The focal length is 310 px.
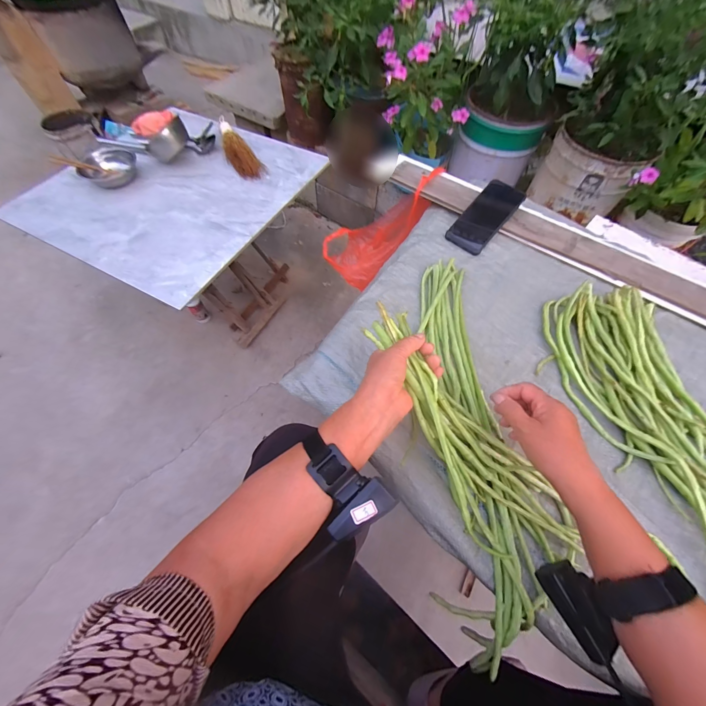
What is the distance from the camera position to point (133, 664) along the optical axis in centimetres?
18.7

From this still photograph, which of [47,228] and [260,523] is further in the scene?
[47,228]

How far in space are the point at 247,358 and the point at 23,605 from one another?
962mm

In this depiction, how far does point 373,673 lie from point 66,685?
579mm

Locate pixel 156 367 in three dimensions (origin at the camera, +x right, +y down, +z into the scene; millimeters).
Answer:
(-818, 61, 1272)

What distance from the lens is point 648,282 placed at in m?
0.551

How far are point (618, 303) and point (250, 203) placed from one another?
1009 mm

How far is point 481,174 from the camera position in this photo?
3.614 ft

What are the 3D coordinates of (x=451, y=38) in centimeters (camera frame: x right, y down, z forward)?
(28.7, -91.2, 88.8)

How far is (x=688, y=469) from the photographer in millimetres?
382

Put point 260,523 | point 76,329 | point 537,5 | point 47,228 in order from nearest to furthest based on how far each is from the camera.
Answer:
point 260,523
point 537,5
point 47,228
point 76,329

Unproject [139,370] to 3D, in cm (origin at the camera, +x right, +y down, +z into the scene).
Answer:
(-87.2, 7.3, 125.1)

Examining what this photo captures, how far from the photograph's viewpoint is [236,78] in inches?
66.71

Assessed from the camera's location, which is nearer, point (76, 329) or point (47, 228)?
point (47, 228)

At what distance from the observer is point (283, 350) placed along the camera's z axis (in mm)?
1321

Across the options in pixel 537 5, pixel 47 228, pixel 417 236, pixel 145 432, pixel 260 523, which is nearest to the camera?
pixel 260 523

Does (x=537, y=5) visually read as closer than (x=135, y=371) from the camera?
Yes

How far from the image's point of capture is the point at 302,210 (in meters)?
1.759

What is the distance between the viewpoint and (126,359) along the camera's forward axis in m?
1.261

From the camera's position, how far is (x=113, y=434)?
1.122m

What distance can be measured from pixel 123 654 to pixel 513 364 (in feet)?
1.752

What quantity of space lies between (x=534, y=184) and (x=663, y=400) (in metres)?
0.920

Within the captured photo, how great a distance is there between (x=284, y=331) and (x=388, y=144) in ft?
2.927
